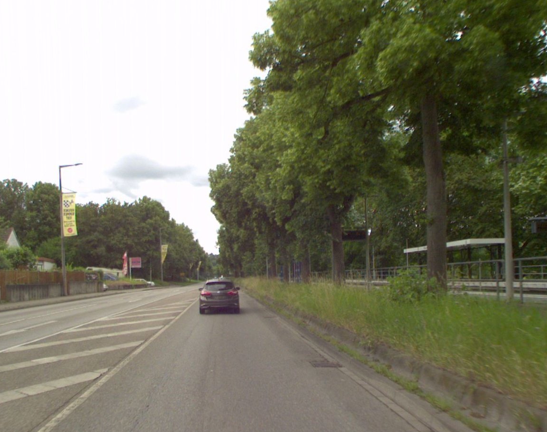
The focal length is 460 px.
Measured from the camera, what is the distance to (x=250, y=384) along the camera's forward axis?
6306mm

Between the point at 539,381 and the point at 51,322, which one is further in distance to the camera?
the point at 51,322

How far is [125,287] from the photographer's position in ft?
191

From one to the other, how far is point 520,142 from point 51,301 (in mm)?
29000

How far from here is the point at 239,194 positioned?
2656cm

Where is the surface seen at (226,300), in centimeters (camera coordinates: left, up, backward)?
(206, -349, -1884)

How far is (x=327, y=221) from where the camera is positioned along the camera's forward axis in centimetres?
1931

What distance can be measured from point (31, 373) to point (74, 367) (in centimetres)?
72

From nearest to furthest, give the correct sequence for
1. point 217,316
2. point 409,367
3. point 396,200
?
point 409,367 < point 217,316 < point 396,200

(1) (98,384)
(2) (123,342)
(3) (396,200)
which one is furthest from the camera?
(3) (396,200)

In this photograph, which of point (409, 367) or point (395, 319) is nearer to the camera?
point (409, 367)

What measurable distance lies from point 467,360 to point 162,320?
12968 mm

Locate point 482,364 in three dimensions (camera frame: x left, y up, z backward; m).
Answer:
(-2.12, -1.53, -4.93)

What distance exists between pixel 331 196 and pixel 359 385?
1168 cm

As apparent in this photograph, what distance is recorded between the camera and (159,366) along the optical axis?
24.7 feet

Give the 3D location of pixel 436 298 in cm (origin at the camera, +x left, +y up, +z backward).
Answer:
(-292, -153, -878)

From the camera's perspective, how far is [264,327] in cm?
1410

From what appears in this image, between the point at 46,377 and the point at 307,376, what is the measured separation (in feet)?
13.2

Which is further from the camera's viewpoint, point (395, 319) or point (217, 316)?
point (217, 316)

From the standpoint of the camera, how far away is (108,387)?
5.93m

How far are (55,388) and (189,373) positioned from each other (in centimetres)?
204

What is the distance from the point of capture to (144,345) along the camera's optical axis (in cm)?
989

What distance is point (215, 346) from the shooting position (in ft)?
32.6
